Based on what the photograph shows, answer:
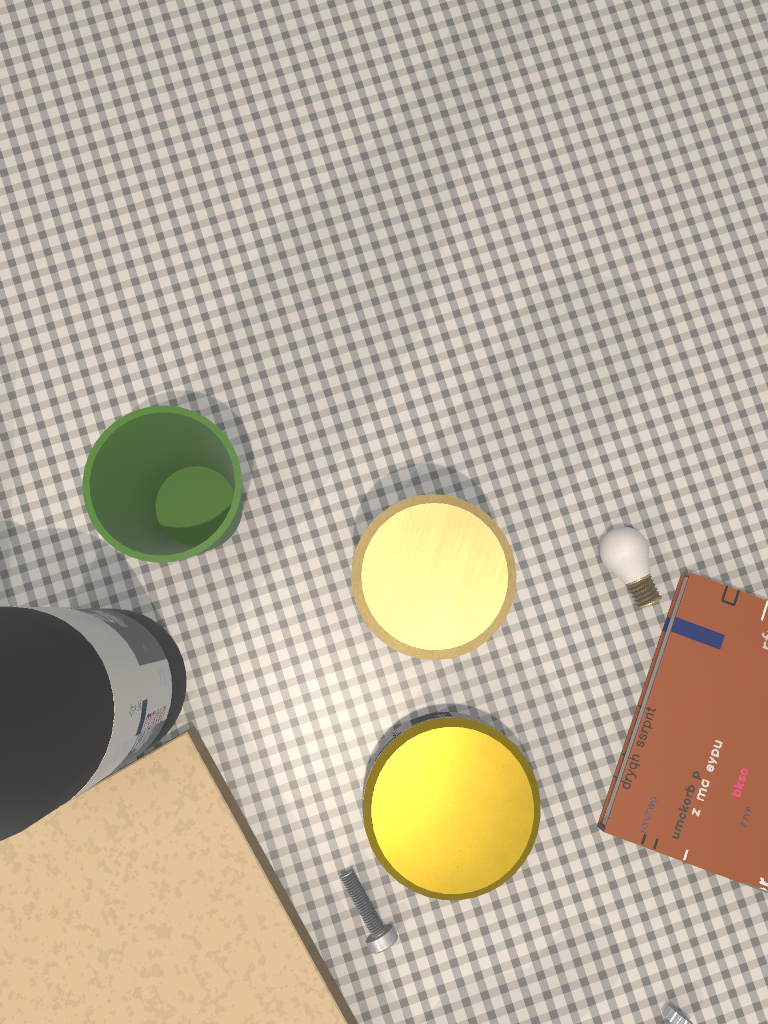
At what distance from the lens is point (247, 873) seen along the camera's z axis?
46.8 cm

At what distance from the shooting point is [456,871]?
46.0 centimetres

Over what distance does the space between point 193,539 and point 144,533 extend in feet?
0.135

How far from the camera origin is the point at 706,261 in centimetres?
53.0

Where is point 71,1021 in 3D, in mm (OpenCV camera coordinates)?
(-146, 238, 459)

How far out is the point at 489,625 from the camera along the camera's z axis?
1.264 feet

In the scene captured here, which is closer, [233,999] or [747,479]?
[233,999]

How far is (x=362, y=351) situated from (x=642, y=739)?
0.245m

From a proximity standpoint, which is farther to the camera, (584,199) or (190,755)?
(584,199)

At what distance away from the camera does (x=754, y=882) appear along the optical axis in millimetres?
483

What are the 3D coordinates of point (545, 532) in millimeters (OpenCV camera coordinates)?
(84, 11, 513)

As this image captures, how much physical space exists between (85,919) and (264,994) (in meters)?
0.092

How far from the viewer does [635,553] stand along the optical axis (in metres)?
0.489

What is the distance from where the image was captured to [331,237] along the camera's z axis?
52.6cm

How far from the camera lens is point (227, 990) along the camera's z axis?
1.515 ft

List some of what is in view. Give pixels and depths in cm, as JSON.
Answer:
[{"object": "bolt", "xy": [369, 915], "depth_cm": 48.1}, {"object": "cup", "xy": [163, 485], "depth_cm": 50.6}]

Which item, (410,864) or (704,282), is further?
(704,282)

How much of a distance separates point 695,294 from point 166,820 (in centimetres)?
38.4
